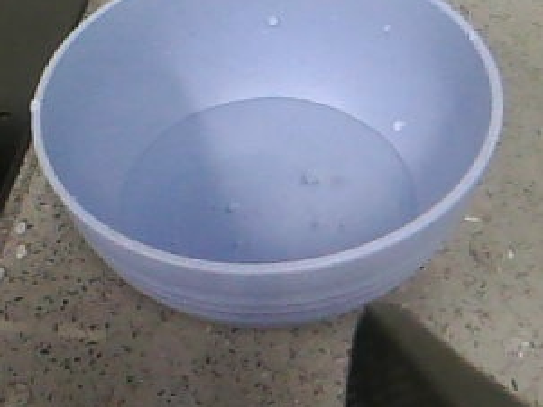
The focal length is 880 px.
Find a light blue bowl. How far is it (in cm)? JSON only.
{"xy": [269, 128], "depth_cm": 34.3}
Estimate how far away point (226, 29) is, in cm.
33.3
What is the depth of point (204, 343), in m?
0.302
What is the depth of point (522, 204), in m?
0.326
